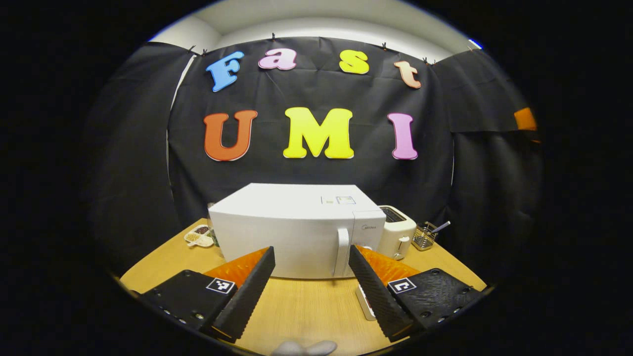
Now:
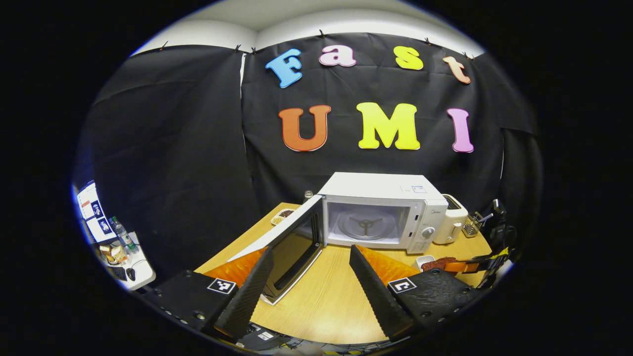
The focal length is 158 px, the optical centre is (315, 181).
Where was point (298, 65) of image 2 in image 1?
[237, 68]
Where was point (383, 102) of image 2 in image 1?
[315, 107]
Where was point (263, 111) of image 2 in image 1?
[190, 116]
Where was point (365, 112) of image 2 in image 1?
[294, 118]
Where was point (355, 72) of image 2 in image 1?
[291, 76]
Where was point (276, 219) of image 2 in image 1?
[190, 235]
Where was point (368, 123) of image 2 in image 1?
[295, 130]
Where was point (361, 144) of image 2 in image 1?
[286, 153]
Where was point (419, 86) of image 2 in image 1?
[359, 90]
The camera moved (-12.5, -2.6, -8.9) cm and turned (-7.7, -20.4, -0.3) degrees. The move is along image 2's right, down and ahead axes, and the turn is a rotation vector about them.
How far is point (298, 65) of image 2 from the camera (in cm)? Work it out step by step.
Match in image 1: (237, 68)
Lens distortion: too large to triangulate
Estimated depth ≈ 70.3 cm
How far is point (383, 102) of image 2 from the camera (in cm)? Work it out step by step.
Match in image 1: (315, 107)
Lens distortion: too large to triangulate
Estimated depth ≈ 68.9 cm
